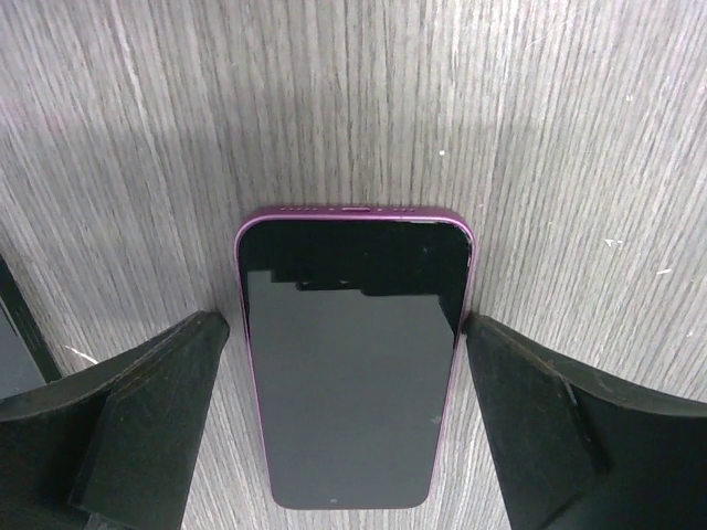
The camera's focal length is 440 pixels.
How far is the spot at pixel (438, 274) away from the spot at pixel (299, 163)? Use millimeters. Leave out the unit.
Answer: 52
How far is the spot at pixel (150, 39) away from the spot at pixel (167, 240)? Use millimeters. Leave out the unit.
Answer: 56
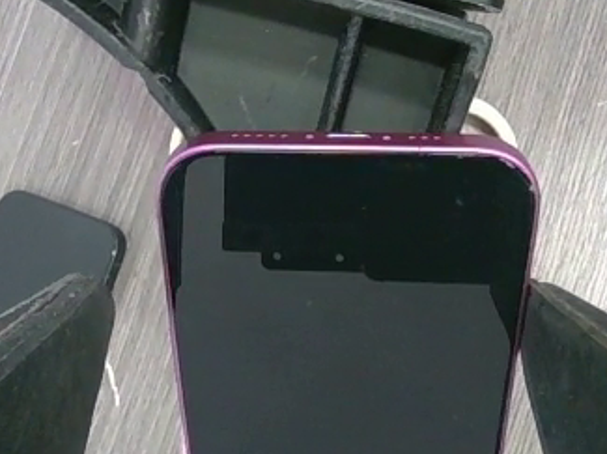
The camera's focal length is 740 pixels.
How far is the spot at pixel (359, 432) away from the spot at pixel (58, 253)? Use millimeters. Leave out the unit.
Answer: 218
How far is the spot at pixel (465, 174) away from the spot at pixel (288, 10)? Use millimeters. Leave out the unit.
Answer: 46
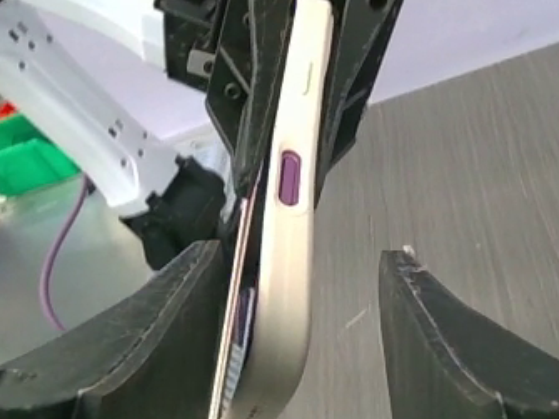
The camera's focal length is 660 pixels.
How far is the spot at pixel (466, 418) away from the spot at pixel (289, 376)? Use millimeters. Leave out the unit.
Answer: 70
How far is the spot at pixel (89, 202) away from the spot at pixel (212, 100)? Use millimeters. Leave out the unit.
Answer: 712
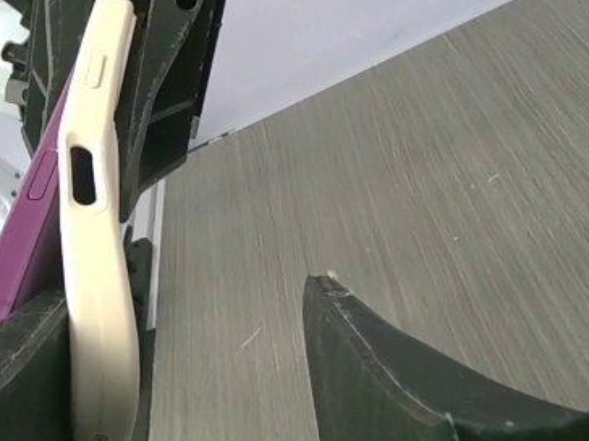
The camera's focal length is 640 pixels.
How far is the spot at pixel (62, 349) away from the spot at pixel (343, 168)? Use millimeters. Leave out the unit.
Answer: 547
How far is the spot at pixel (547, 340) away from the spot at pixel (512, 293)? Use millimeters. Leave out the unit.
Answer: 44
